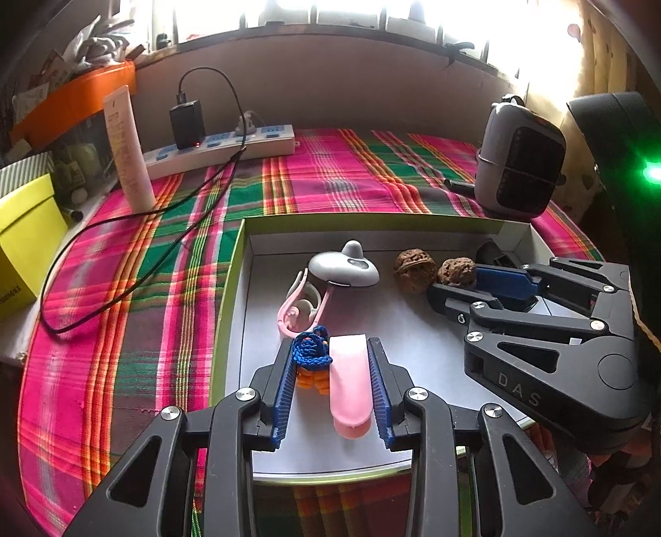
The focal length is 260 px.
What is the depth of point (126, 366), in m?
0.117
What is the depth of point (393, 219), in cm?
16.5
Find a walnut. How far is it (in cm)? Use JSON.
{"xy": [414, 265], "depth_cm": 15.0}
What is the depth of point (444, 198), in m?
0.250
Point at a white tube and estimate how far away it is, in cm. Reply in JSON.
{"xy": [131, 189], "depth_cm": 19.6}
